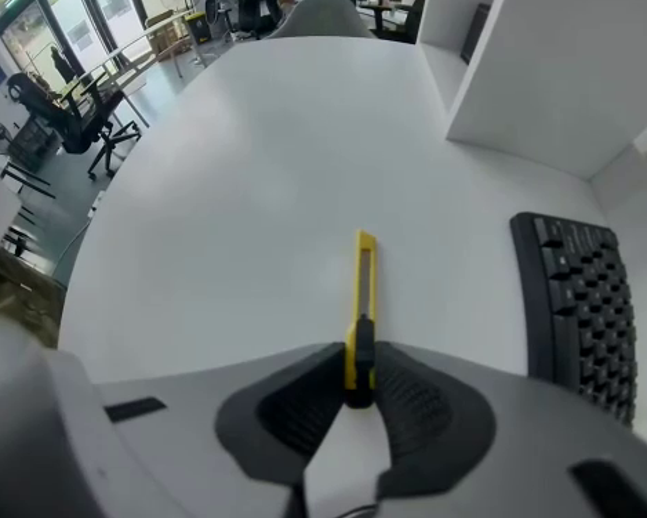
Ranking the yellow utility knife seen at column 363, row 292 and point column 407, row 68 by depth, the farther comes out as point column 407, row 68.
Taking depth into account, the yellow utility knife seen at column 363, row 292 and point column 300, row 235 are 54 mm apart.
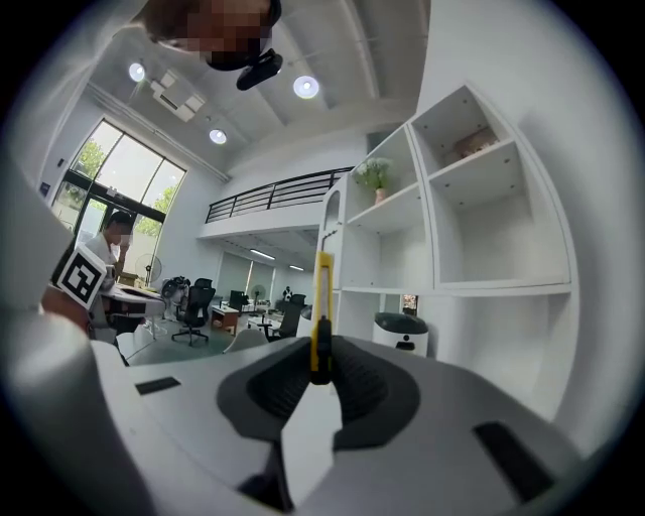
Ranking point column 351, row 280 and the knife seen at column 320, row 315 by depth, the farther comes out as point column 351, row 280.
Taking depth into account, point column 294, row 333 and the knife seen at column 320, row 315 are 1909 mm apart.
